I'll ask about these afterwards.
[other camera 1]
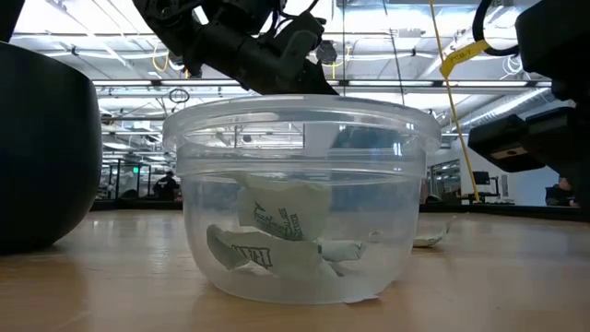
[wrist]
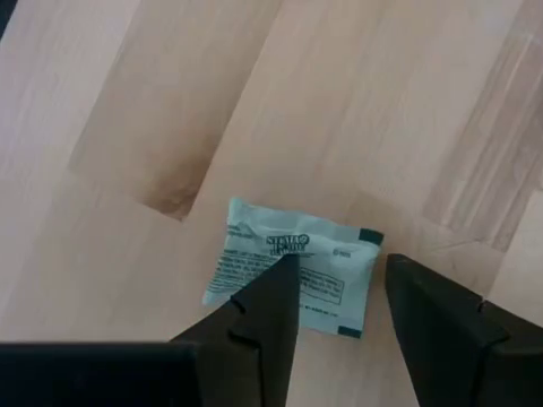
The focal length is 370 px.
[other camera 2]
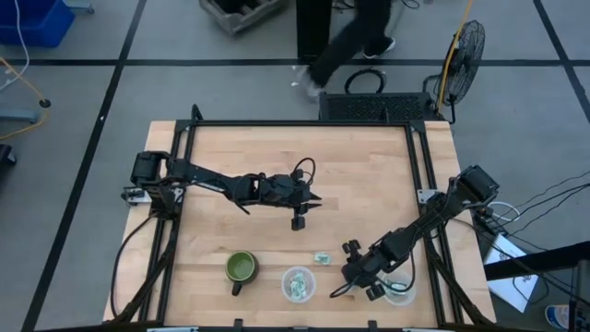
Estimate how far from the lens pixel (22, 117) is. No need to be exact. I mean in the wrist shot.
14 cm
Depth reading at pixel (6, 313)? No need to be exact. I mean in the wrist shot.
13 cm
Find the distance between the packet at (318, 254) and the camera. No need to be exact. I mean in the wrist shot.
11 cm
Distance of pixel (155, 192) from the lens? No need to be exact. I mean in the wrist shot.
12 cm
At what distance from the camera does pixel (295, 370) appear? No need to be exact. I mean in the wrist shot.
11 cm
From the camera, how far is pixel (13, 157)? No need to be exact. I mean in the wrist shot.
14 cm
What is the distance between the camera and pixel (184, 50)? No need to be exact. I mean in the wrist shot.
12 cm
